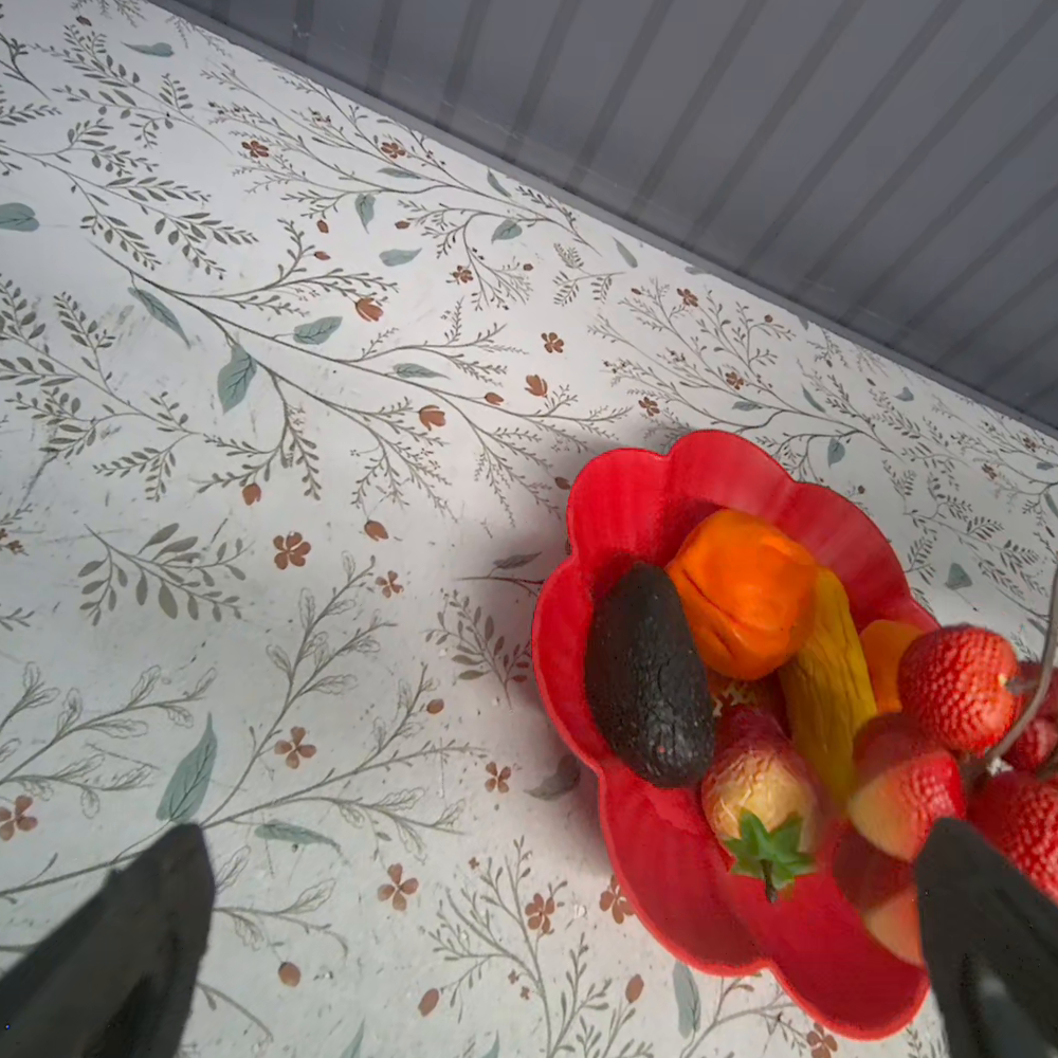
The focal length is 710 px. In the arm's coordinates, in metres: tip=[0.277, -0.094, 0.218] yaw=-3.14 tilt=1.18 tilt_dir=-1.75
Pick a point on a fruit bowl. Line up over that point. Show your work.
Fruit bowl: pixel (642, 495)
Where the gripper would land: (311, 992)
Error right in the picture ≈ 0.121 m
Error up in the picture ≈ 0.200 m
Picture right, in the arm's axes = (cos(yaw), sin(yaw)) = (cos(-3.14), sin(-3.14)) = (-1.000, -0.002)
Picture up, in the arm's axes = (-sin(yaw), cos(yaw)) = (0.002, -1.000)
Move = error right · picture right + error up · picture up = 0.121 · (-1.000, -0.002) + 0.200 · (0.002, -1.000) = (-0.121, -0.200) m
New position = tip + move = (0.277, -0.094) + (-0.121, -0.200) = (0.156, -0.294) m
Distance to move = √((-0.121)² + (-0.200)²) = 0.234 m
Lined up to begin with (within 0.02 m)? 0.234 ≥ 0.02, so no
